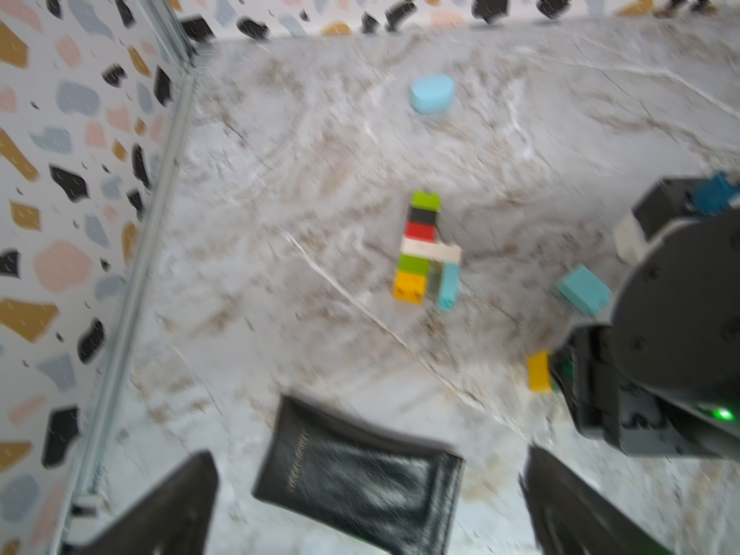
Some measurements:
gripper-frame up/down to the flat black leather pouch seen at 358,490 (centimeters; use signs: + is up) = -18.6
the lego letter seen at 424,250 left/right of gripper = right
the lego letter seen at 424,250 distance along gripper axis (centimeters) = 25.6
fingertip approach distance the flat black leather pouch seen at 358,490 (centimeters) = 10.9
